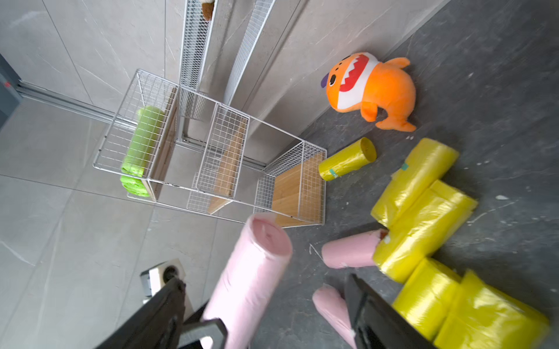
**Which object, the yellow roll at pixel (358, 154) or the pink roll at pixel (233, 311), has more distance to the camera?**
the yellow roll

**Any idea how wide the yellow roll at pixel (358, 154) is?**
4.8 cm

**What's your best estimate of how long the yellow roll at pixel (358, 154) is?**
13.1 cm

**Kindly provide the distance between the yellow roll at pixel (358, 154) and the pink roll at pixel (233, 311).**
34.9 cm

